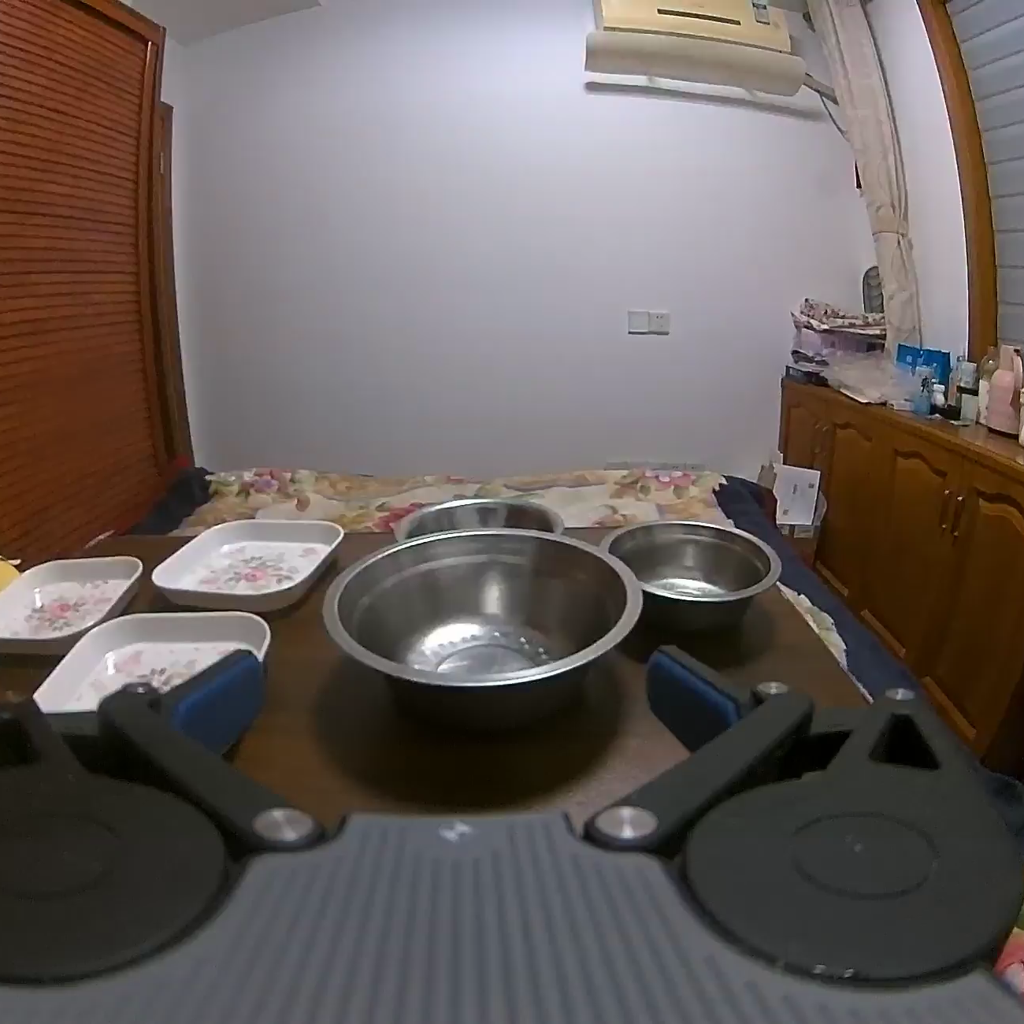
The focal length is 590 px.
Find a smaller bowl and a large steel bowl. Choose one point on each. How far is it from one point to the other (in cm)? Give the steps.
Smaller bowl: pixel (532, 513), depth: about 47.0 cm
Large steel bowl: pixel (484, 627), depth: about 36.2 cm
Gap in the image plane: about 8.3 cm
Depth gap = 47.0 - 36.2 = 10.8 cm
Distance = sqrt(gap in the image plane^2 + depth gap^2) = sqrt(8.3^2 + 10.8^2) = 13.6 cm
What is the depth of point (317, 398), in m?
2.18
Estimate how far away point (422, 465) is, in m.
2.23
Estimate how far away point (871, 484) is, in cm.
138.5
